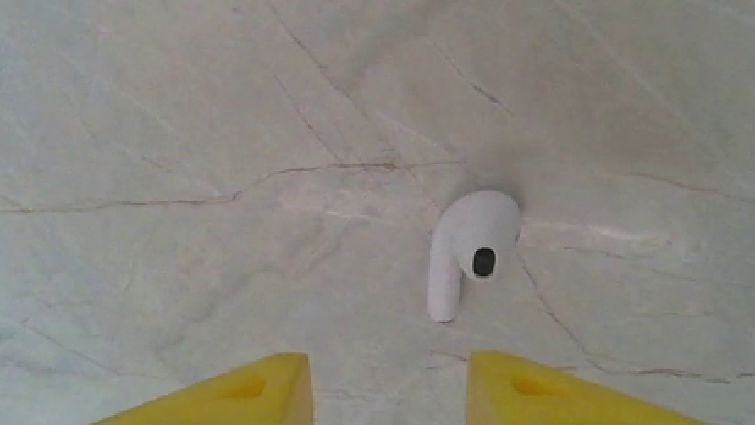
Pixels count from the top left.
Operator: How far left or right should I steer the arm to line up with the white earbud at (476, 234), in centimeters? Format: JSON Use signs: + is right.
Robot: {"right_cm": 1.6}
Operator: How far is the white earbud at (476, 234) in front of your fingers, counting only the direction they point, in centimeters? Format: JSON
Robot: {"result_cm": 2.9}
